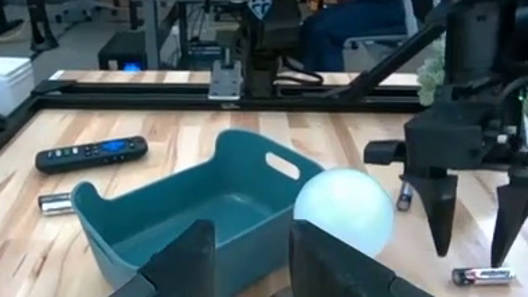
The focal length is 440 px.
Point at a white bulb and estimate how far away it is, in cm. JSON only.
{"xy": [341, 199], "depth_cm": 24.6}
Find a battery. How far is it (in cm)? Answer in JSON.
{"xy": [468, 276], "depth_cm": 37.4}
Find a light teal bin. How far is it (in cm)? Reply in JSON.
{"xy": [231, 191], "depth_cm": 48.2}
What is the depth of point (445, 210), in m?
0.372
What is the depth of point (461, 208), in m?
0.471
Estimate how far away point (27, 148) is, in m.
0.600
